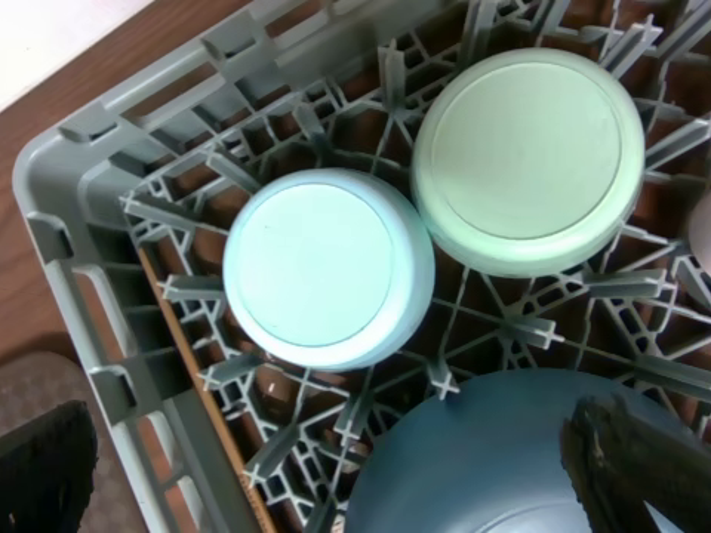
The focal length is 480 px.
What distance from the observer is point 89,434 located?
9.2 cm

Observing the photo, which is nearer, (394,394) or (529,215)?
(529,215)

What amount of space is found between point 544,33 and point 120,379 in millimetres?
326

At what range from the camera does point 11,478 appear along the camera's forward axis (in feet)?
0.222

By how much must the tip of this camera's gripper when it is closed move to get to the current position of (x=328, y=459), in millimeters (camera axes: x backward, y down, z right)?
(-215, 90, -11)

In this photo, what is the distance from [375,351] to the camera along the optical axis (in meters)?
0.237

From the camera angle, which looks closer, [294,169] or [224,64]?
[224,64]

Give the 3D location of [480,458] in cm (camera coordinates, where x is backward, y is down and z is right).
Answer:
(-20.9, 8.2, 5.3)

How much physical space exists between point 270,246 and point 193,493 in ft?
0.489

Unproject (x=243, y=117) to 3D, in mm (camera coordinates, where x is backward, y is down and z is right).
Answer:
(-331, -104, -78)

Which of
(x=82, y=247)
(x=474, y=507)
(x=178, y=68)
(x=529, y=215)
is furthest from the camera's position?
(x=82, y=247)

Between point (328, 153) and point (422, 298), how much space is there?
0.429 ft

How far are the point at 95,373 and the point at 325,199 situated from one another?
5.96 inches

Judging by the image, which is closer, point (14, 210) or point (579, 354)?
point (579, 354)

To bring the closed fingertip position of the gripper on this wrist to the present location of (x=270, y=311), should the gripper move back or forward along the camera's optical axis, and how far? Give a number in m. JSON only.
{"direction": "forward", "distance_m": 0.142}

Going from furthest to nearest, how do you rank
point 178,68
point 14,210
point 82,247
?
point 14,210 > point 82,247 > point 178,68

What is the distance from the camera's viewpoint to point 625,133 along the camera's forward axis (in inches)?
8.46

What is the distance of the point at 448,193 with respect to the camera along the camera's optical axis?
9.11 inches

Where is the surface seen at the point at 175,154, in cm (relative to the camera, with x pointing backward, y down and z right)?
(-33.1, -7.9, -12.7)

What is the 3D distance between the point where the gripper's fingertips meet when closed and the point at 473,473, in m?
0.135

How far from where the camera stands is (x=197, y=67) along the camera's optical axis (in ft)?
0.850

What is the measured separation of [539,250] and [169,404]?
0.729 feet

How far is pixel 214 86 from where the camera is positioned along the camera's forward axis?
28.5 centimetres

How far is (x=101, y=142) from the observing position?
0.277 m

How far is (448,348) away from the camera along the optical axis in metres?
0.311

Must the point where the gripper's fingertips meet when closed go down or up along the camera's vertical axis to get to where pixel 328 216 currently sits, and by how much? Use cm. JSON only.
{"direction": "up", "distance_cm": 5.9}

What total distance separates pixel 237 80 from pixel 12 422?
12.14 inches
